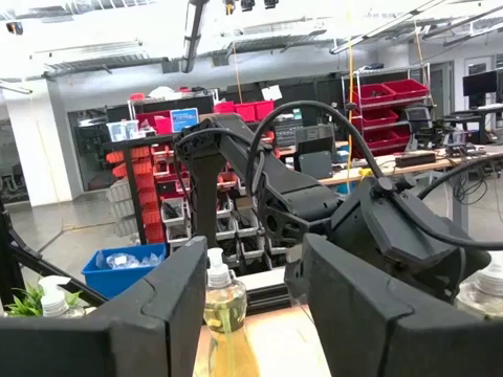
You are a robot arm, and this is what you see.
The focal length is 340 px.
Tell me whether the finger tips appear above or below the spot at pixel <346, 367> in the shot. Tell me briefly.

In the shot, the finger tips are above the spot at pixel <346, 367>.

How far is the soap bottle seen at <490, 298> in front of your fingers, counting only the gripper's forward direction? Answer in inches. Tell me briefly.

Around 6.4 inches forward.

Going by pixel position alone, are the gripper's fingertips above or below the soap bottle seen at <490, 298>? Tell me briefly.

The gripper's fingertips appear above the soap bottle seen at <490, 298> in the frame.

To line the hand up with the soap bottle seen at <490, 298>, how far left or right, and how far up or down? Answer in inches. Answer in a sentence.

The offset is 9.6 inches to the right and 5.9 inches down.

